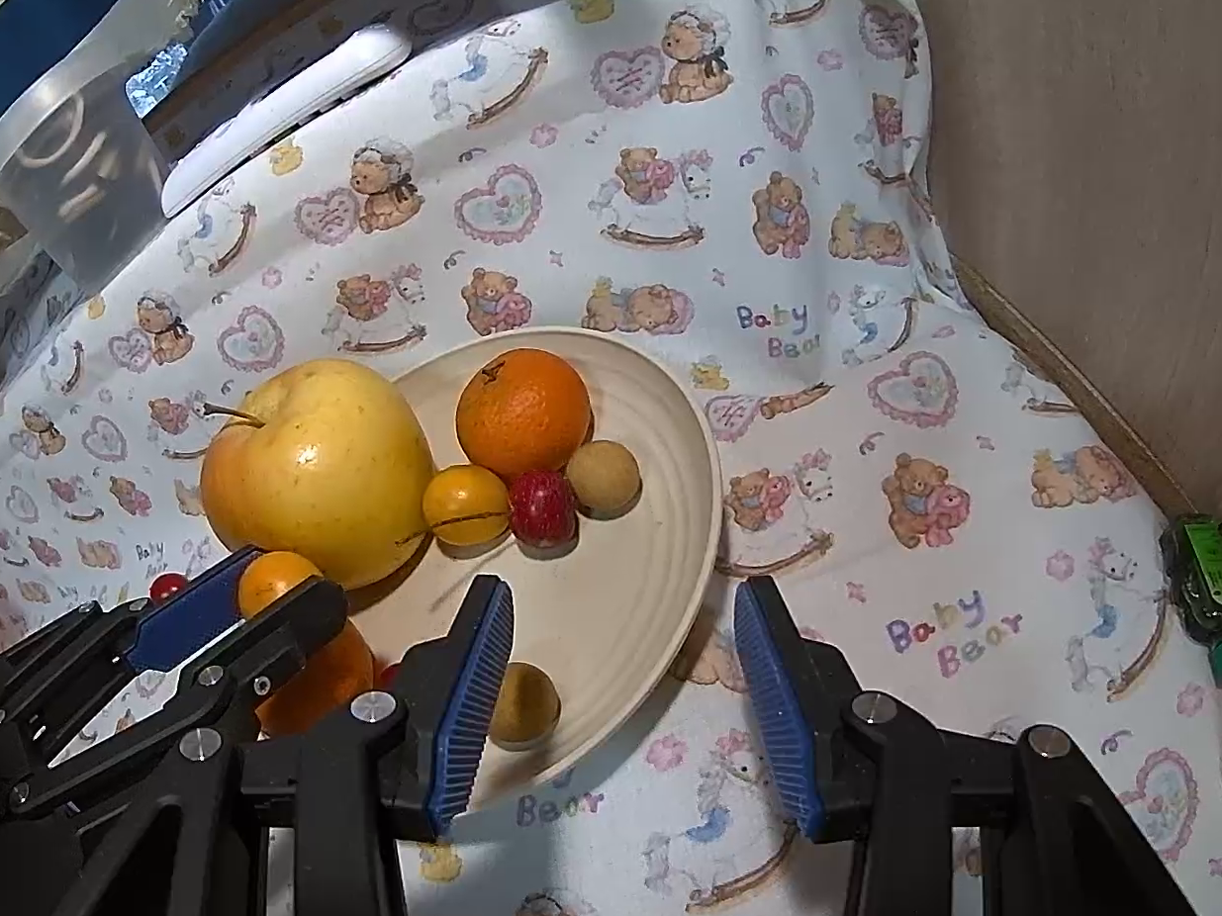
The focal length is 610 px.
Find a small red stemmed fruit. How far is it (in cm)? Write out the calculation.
Pixel: (538, 497)
Edge pixels: (542, 471), (542, 547)
Span in pixels = 547 - 471 = 76 px
Real span ≈ 2.5 cm
Distance = focal length * real span / span in pixels = 610 * 2.5 / 76 = 20.1 cm
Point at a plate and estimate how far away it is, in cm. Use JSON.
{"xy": [605, 616], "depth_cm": 17.9}
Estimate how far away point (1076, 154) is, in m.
0.140
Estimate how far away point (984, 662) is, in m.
0.139
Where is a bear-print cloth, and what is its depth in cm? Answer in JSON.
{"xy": [940, 518], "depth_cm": 17.5}
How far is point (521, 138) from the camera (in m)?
0.215
